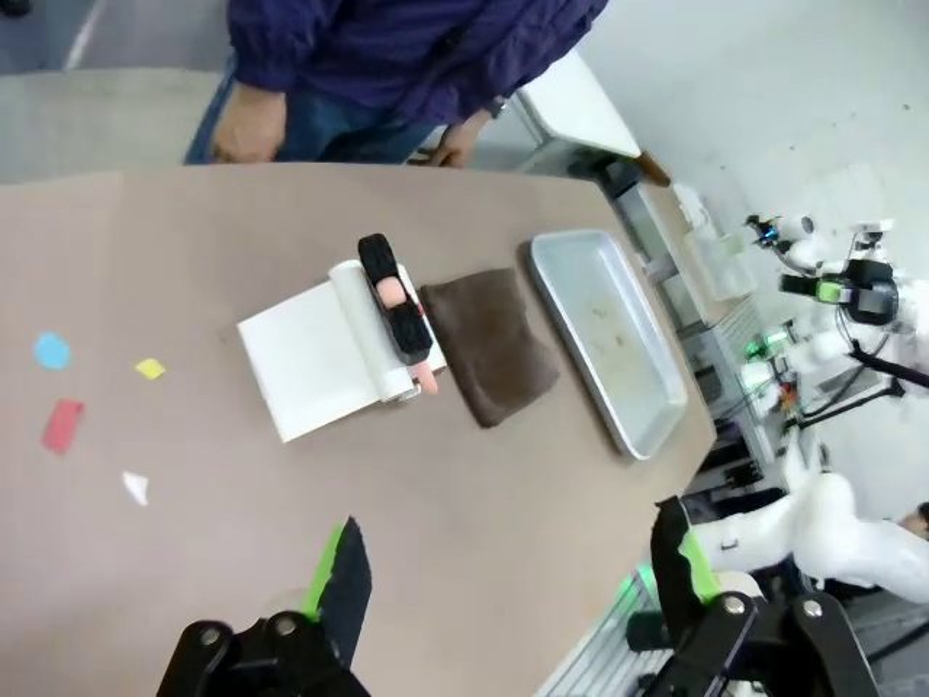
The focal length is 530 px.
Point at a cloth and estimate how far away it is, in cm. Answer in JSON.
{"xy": [501, 366], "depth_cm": 59.2}
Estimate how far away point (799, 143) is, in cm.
273.6
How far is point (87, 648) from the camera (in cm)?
23.2
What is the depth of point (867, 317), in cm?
55.4
